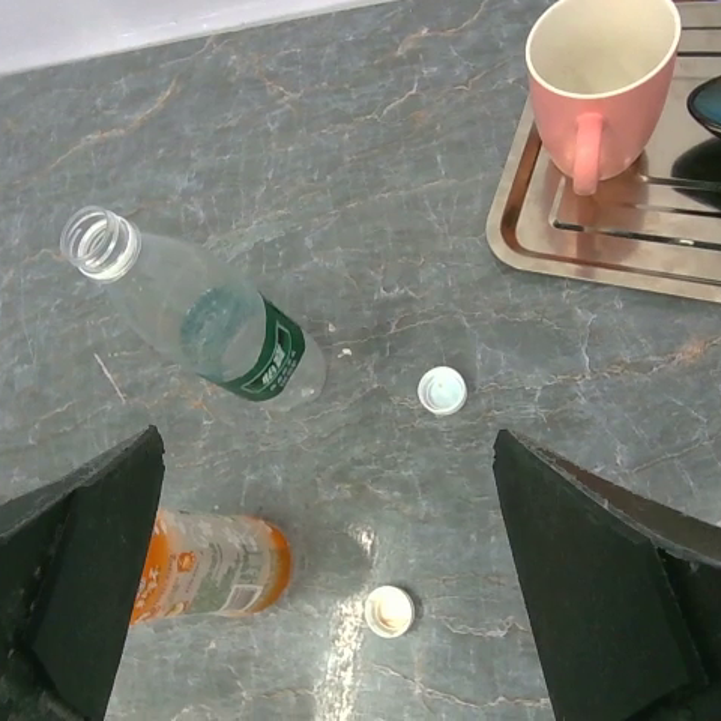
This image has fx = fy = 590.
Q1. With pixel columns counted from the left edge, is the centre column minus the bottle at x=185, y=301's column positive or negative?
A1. positive

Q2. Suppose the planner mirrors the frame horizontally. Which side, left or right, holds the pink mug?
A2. left

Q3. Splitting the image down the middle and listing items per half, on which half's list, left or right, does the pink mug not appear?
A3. left

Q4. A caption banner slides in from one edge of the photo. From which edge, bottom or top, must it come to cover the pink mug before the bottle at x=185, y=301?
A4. top

